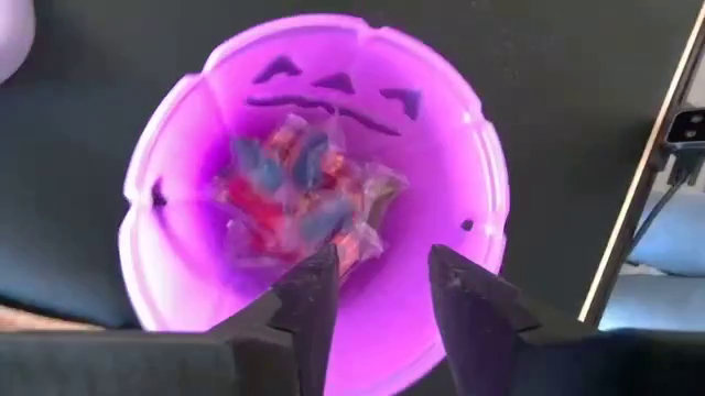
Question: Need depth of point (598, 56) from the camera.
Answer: About 38.2 cm.

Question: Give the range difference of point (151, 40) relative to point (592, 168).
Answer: Depth difference is -13.2 cm.

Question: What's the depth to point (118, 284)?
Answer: Roughly 24.6 cm from the viewpoint.

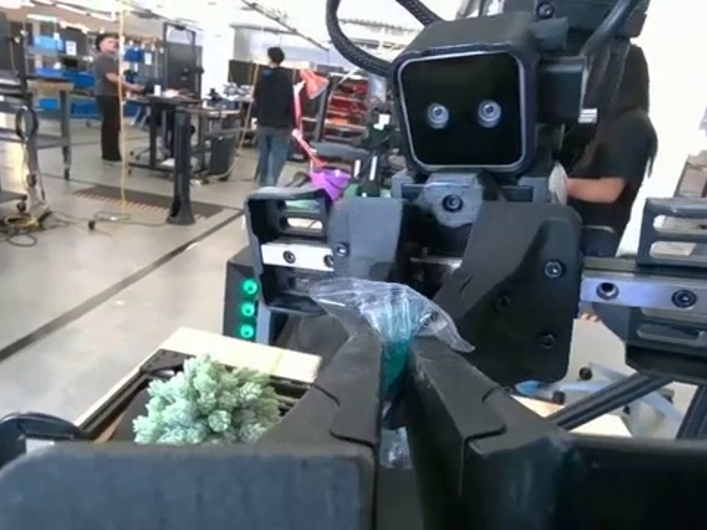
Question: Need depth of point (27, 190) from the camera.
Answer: About 382.3 cm.

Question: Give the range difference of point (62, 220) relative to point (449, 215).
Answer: Depth difference is 370.3 cm.

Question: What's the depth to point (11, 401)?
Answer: Roughly 188.5 cm from the viewpoint.

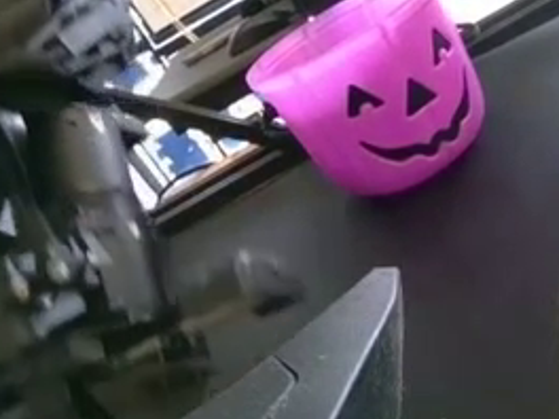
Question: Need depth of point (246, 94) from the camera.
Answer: About 117.0 cm.

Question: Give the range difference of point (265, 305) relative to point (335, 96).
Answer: Depth difference is -15.5 cm.

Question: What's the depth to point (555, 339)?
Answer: Roughly 31.1 cm from the viewpoint.

